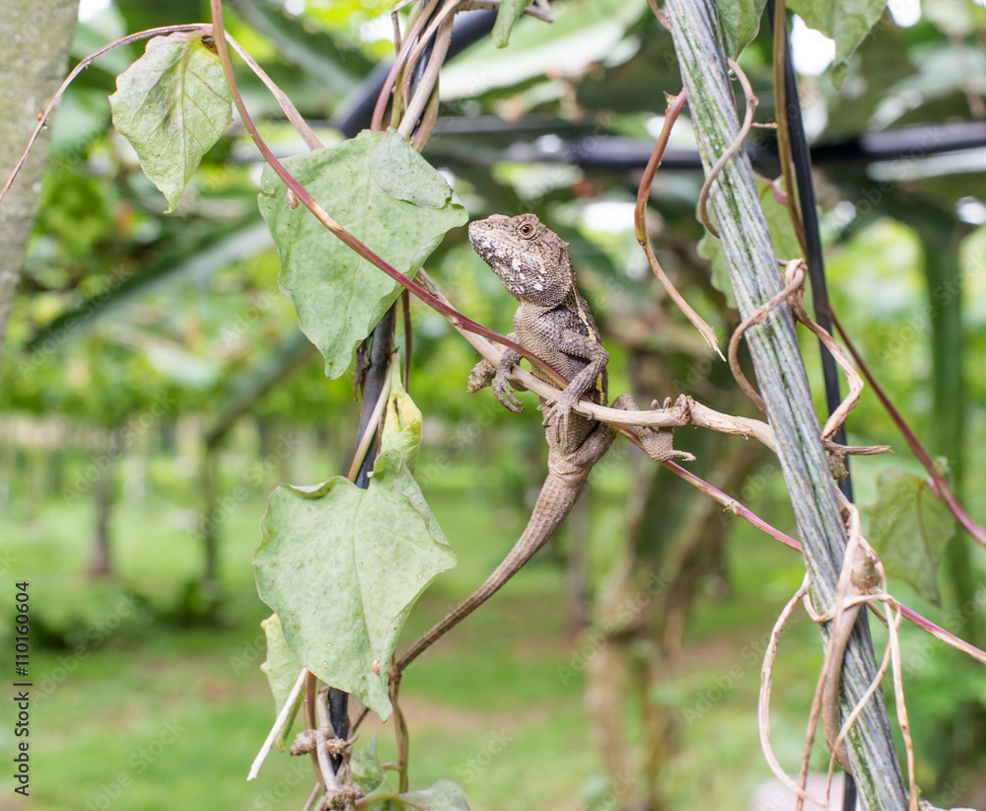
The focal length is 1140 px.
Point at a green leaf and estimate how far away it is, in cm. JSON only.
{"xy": [350, 571], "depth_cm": 23.4}
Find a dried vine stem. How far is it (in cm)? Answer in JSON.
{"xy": [641, 220], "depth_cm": 25.4}
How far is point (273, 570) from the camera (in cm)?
23.2
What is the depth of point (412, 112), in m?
0.25
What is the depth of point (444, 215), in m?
0.23
